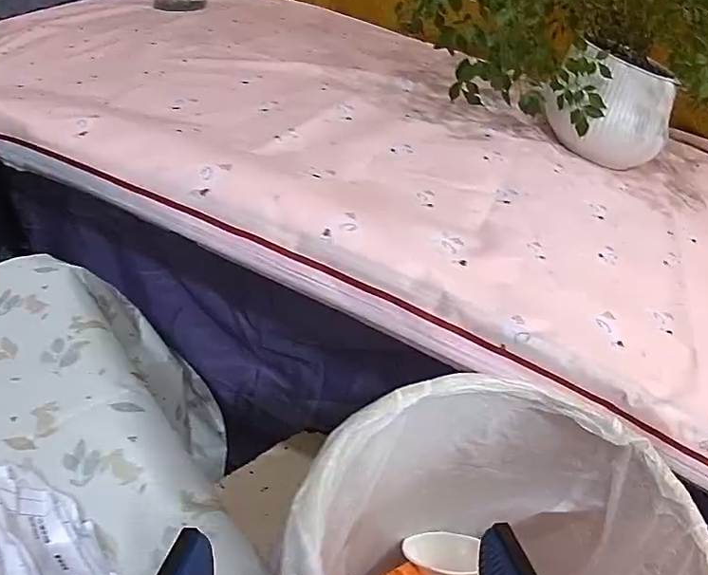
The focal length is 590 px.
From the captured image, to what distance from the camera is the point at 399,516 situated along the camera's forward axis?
407 millimetres

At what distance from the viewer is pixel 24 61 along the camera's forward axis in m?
0.66

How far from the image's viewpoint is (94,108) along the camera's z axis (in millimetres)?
507

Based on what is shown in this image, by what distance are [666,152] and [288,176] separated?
2.111 ft

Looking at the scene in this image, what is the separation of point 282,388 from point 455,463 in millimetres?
376

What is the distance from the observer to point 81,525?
0.784 feet

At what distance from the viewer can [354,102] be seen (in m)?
0.64

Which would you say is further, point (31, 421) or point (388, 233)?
point (388, 233)

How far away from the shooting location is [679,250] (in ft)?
1.74

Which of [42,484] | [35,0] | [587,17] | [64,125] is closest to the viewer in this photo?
[42,484]

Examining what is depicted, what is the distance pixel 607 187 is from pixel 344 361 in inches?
14.37

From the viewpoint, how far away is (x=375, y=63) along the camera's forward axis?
79.2 cm

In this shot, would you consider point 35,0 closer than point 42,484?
No

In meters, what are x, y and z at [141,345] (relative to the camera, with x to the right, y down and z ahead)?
(-0.190, 0.048, 0.499)

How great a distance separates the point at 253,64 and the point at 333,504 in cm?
59.3

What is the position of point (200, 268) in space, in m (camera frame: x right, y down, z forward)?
(-0.171, -0.024, 0.643)

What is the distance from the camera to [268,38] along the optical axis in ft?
2.69

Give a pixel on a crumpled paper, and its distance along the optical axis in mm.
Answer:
(43, 550), 210 mm

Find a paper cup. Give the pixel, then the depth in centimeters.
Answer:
[441,560], 40.4 centimeters
